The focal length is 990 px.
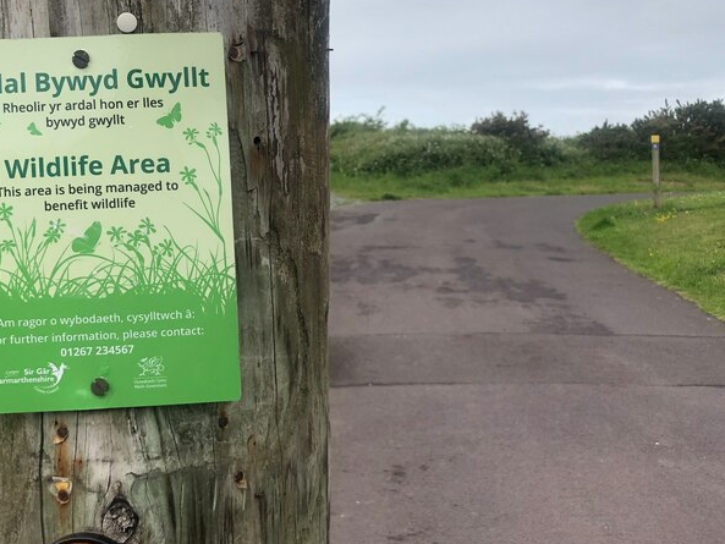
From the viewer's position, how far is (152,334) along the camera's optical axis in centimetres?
168

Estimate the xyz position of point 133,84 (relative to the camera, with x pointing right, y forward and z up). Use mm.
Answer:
(-380, 1641, 311)

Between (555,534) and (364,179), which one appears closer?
(555,534)

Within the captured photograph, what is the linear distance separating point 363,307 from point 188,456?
375 inches

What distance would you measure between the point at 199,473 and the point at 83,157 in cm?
58

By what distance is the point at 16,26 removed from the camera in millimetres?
1640

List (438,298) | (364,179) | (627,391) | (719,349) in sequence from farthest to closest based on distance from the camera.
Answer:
(364,179)
(438,298)
(719,349)
(627,391)

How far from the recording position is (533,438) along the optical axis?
21.7ft

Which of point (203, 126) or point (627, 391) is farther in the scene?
point (627, 391)

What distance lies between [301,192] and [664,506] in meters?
4.31

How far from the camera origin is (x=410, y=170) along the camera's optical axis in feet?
106

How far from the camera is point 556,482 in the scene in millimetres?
5802

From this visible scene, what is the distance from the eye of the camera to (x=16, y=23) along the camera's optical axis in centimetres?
164

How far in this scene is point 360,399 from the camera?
25.1ft

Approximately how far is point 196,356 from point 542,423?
219 inches

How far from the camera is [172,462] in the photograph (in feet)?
5.65

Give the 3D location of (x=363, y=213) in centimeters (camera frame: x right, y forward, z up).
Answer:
(3, 2236, 133)

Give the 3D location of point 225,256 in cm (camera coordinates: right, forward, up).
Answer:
(-23, 168, 3)

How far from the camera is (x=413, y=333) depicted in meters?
9.96

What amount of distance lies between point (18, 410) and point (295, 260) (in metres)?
0.53

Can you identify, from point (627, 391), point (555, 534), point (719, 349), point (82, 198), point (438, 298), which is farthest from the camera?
point (438, 298)

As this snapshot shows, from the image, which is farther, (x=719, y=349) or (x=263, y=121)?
(x=719, y=349)

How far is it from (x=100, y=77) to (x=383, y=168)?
31024 millimetres
